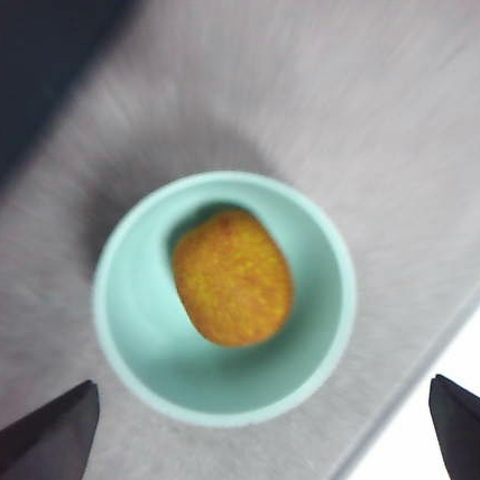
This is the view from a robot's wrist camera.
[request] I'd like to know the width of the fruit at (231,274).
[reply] Something like 2.2 inches.
